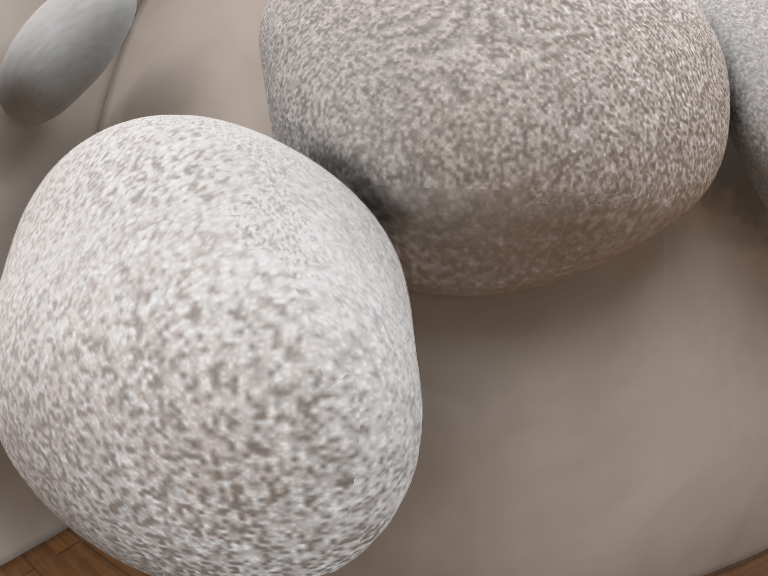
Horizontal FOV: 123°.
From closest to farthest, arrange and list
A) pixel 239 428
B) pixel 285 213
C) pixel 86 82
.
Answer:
pixel 239 428, pixel 285 213, pixel 86 82

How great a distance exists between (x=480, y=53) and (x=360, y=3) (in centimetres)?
17.0

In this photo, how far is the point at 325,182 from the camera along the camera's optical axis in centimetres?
34.7

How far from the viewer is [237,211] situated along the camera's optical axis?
0.255m

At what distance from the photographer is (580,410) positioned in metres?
0.696

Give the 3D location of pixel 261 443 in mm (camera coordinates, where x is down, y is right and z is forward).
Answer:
(99, -78, 205)

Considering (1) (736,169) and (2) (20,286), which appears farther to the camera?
(1) (736,169)

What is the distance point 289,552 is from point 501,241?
417 millimetres

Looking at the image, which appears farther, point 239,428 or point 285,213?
point 285,213

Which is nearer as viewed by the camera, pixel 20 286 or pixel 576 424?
pixel 20 286

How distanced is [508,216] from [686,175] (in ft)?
0.930

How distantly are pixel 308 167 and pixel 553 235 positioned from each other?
12.17 inches

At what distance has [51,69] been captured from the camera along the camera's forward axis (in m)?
0.440

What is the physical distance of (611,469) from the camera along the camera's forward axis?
2.224 ft

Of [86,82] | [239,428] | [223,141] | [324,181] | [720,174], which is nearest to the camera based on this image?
[239,428]

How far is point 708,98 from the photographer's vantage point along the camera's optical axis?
318mm

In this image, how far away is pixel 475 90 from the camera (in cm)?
33.1

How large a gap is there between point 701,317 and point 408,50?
0.875 meters

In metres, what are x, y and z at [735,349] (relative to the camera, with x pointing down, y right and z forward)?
(0.162, 0.926, 0.608)

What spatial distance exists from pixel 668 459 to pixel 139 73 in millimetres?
2054

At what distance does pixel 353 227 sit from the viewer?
1.098 feet

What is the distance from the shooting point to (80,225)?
23.8cm

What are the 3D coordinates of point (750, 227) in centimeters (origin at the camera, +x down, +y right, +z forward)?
(-16.3, 98.9, 59.2)
